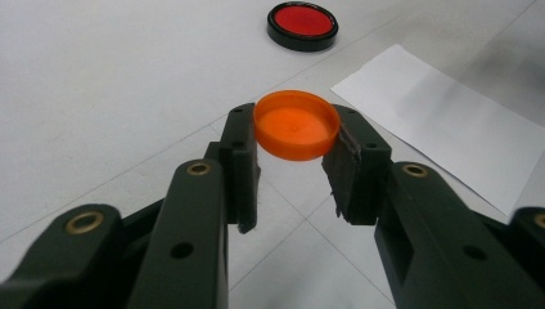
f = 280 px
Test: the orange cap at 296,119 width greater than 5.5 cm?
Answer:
No
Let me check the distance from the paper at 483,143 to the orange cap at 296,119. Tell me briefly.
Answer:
distance from the paper at 483,143 to the orange cap at 296,119 is roughly 18.5 cm
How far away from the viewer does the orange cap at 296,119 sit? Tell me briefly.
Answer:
Along the camera's viewing axis, the orange cap at 296,119 is 10.7 cm out.
